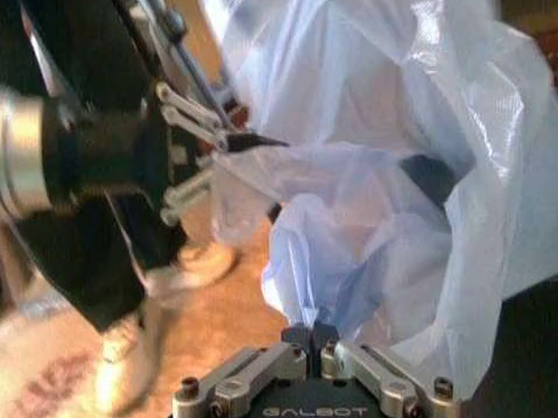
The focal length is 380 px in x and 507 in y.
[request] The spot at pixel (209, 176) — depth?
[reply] about 31.4 centimeters
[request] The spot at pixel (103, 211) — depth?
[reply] about 74.0 centimeters
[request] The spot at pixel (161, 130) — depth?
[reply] about 29.1 centimeters
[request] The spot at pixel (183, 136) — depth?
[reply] about 30.8 centimeters
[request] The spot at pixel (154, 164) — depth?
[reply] about 29.8 centimeters
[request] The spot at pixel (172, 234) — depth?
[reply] about 97.2 centimeters
